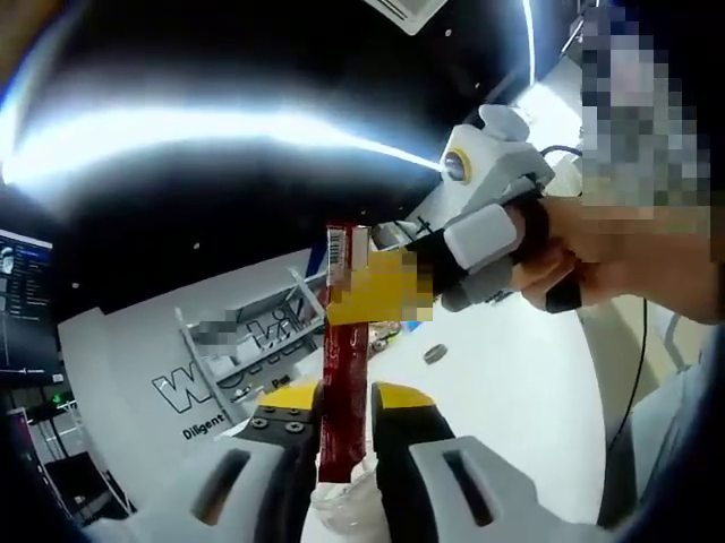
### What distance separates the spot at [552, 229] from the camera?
About 0.095 meters

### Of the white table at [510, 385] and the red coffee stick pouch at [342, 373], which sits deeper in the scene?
The white table

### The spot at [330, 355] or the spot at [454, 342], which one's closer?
The spot at [330, 355]

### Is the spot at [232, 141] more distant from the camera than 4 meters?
No

